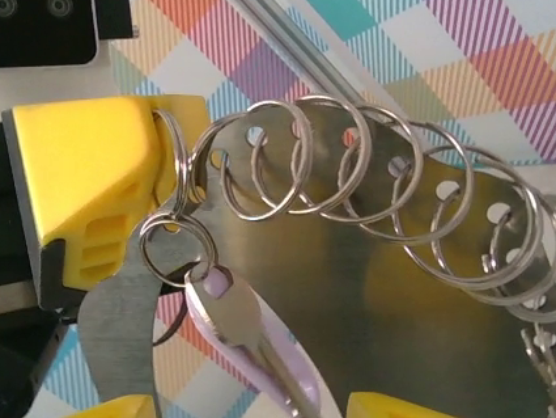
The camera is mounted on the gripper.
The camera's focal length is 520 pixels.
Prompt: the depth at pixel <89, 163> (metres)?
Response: I'd say 0.110 m.

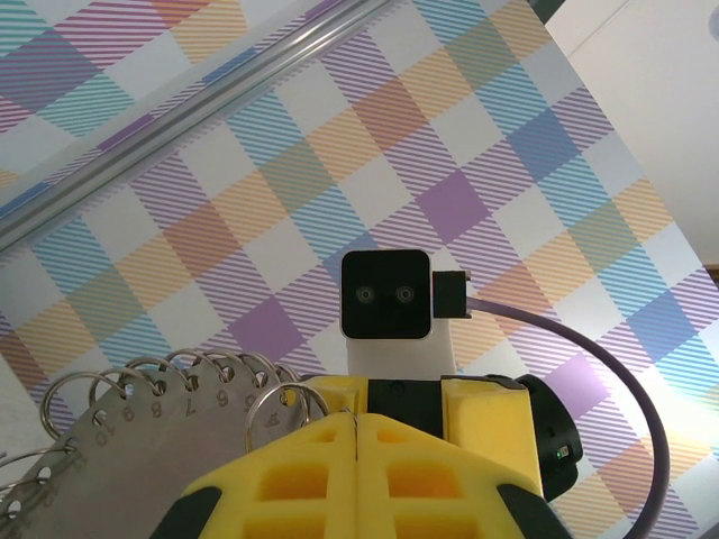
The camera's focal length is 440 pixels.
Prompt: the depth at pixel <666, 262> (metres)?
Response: I'd say 0.706 m.

